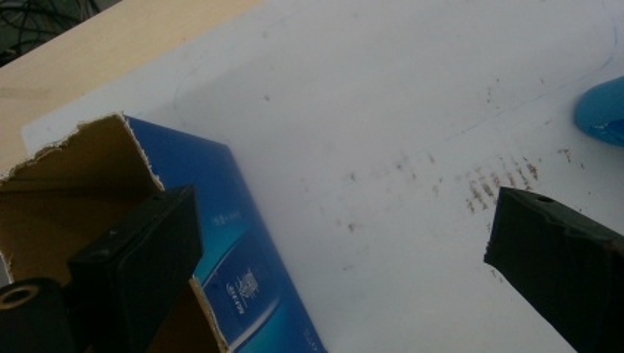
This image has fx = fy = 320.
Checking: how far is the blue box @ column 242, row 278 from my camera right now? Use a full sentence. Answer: From the viewpoint of this photo, the blue box @ column 242, row 278 is 8.6 in away.
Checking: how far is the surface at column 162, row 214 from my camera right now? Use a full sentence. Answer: From the viewpoint of this photo, the surface at column 162, row 214 is 3.0 in away.
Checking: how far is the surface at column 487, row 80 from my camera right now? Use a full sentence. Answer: From the viewpoint of this photo, the surface at column 487, row 80 is 11.9 in away.
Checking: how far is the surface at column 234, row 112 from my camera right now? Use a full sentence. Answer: From the viewpoint of this photo, the surface at column 234, row 112 is 12.9 in away.
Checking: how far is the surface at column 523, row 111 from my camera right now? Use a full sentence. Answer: From the viewpoint of this photo, the surface at column 523, row 111 is 11.8 in away.
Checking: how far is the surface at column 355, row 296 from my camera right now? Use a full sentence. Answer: From the viewpoint of this photo, the surface at column 355, row 296 is 12.5 in away.
